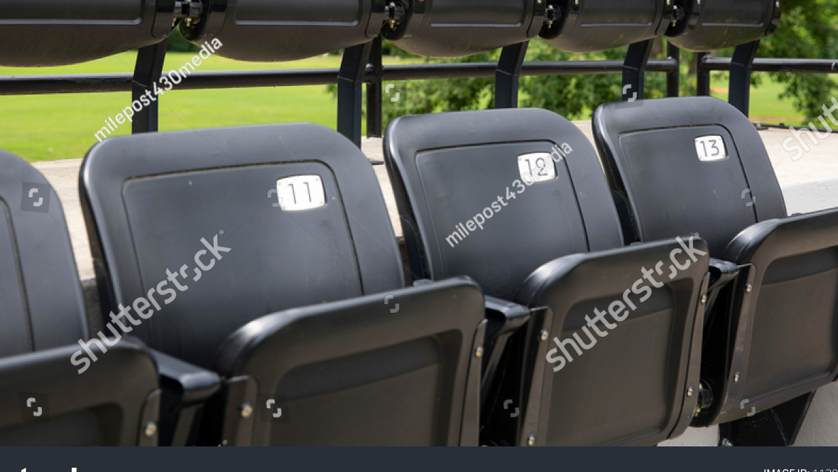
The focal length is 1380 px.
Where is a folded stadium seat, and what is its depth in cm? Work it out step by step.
Pixel: (281, 287)
Opposite edges: (93, 146), (476, 434)
Size in the image = sqrt((476 - 93)**2 + (434 - 146)**2) = 479 px
Real size ~ 54.1 cm
Distance = focal length * real size / size in the image = 1380 * 54.1 / 479 = 155.9 cm
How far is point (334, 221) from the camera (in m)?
1.675
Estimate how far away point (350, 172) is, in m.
1.707
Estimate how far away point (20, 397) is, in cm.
130.5
